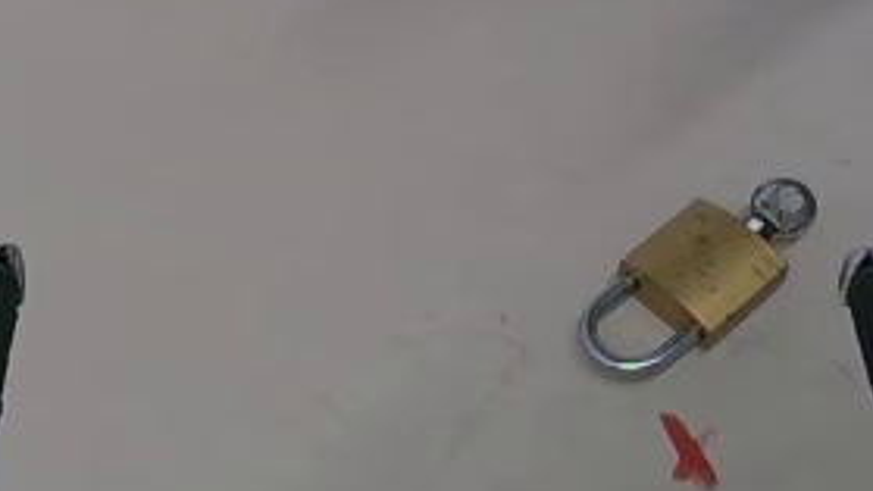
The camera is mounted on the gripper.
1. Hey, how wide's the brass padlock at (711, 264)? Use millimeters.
roughly 22 millimeters
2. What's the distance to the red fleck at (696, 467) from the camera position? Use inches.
roughly 8.2 inches
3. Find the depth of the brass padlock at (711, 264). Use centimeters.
roughly 22.6 centimeters
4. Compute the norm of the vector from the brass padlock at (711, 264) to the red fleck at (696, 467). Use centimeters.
roughly 3.9 centimeters
